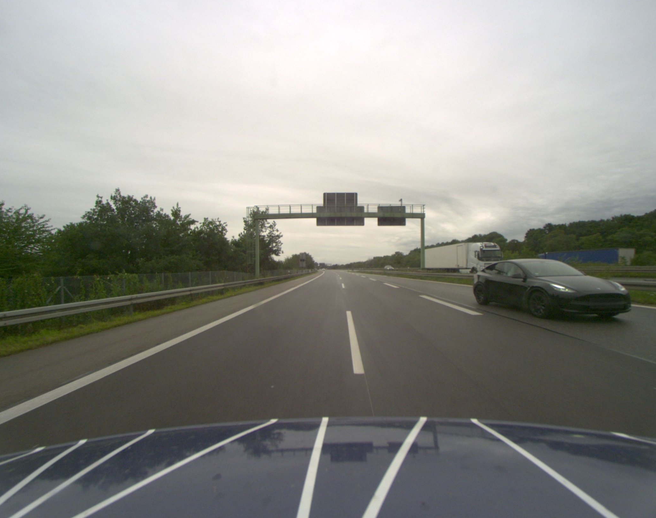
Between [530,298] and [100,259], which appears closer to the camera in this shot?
[530,298]

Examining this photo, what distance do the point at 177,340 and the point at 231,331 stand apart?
1.34m

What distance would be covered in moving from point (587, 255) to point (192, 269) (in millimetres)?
60919

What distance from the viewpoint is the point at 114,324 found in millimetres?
9153

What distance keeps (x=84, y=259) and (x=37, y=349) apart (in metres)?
22.9

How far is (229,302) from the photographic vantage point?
14721 millimetres

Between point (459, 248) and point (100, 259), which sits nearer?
point (100, 259)

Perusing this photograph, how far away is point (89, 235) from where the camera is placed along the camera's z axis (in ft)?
73.0

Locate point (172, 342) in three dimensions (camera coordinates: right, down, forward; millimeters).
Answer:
(-3746, 2013, 6868)

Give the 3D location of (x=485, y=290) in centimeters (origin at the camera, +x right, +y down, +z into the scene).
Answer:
(560, 112, 1027)

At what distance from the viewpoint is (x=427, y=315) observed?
30.4 feet

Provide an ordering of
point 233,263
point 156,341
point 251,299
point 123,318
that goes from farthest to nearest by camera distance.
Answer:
1. point 233,263
2. point 251,299
3. point 123,318
4. point 156,341

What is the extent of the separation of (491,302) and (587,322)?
2.59 metres

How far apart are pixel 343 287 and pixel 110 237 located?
1767 centimetres

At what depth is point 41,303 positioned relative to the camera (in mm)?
8751

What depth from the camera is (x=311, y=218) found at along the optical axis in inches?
1304

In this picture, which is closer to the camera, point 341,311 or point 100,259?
point 341,311

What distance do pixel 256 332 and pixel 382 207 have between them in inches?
1093

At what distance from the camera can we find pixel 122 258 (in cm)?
2216

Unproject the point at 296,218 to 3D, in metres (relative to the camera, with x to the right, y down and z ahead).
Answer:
(-3.50, -4.52, 33.09)

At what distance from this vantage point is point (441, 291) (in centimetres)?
1681

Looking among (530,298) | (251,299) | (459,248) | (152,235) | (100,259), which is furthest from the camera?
(459,248)

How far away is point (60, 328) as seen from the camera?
30.6 feet
